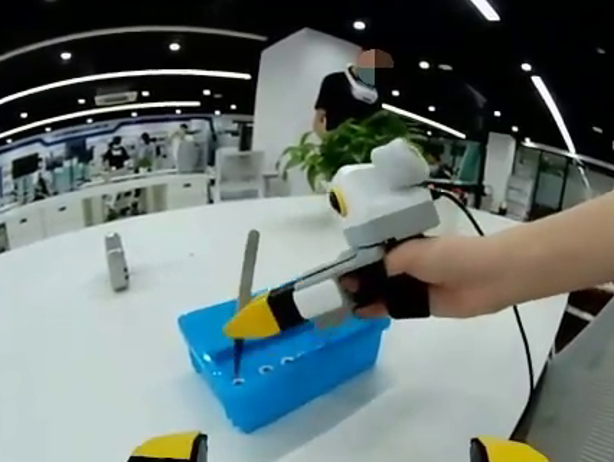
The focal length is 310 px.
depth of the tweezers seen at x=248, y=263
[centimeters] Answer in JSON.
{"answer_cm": 22.9}
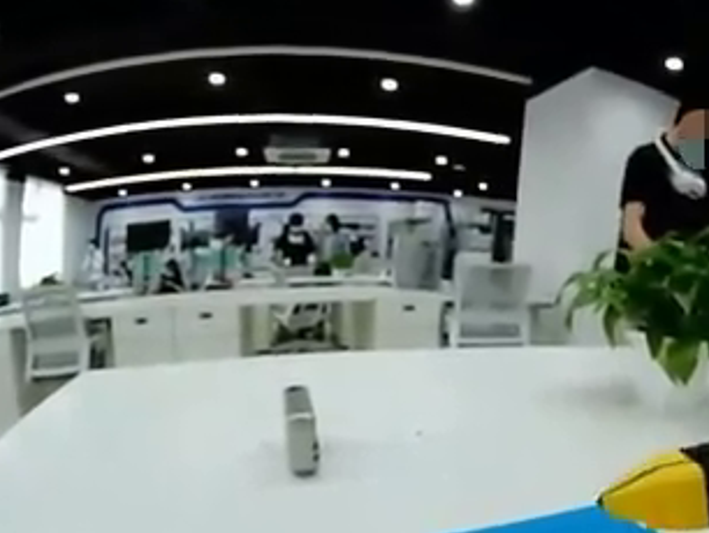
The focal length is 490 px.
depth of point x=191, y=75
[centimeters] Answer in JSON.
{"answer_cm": 408.6}
